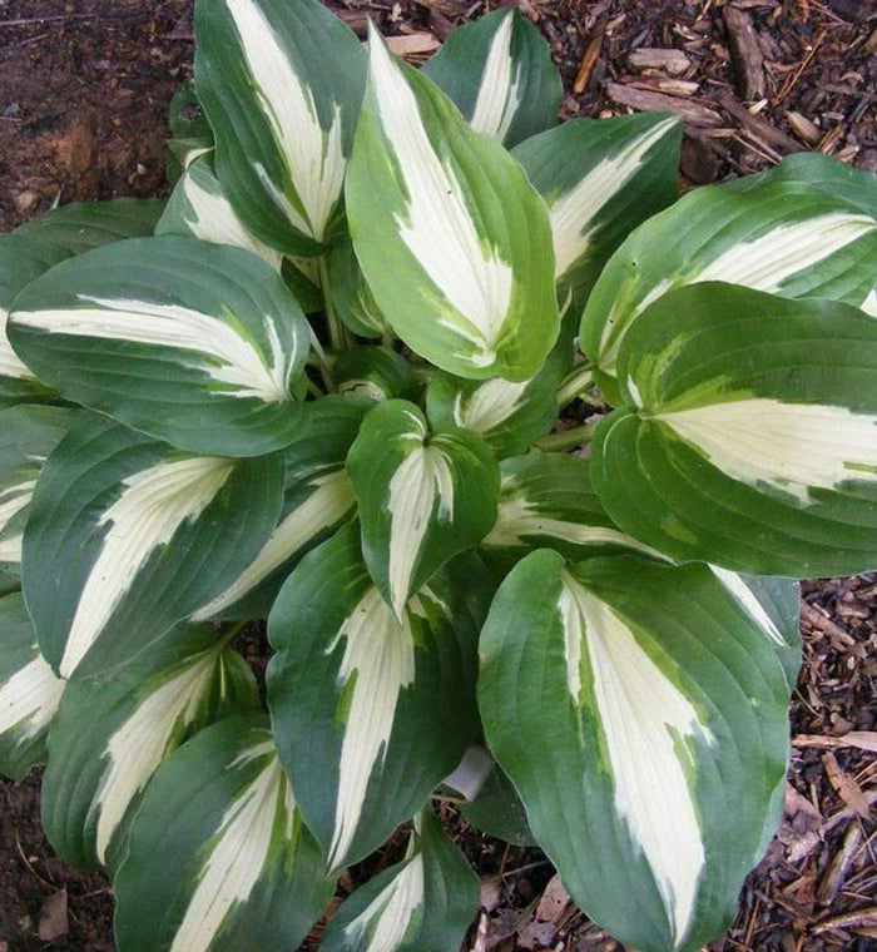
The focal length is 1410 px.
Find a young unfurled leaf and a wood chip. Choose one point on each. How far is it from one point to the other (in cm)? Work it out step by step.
Young unfurled leaf: at (447, 231), depth ≈ 50.7 cm
Wood chip: at (663, 103), depth ≈ 72.0 cm
Gap in the image plane ≈ 15.1 cm
Depth gap = 72.0 - 50.7 = 21.3 cm
Distance = √(gap in the image plane² + depth gap²) = √(15.1² + 21.3²) = 26.1 cm
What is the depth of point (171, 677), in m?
0.589
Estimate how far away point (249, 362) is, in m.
0.528
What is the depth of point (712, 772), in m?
0.493
